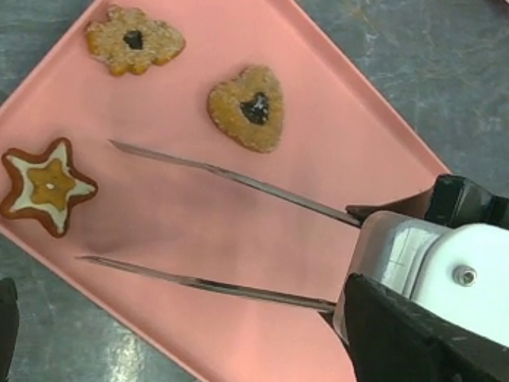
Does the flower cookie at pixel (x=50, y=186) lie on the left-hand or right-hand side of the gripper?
From what I can see, left.
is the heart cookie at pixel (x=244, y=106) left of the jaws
no
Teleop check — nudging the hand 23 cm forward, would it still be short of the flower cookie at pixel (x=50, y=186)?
no
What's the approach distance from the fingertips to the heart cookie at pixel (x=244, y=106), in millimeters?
Approximately 193 mm.
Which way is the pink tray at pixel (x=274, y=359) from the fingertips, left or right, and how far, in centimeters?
Something like 5.7 cm right.
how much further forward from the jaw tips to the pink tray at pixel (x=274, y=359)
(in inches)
That'd be 3.4 in.
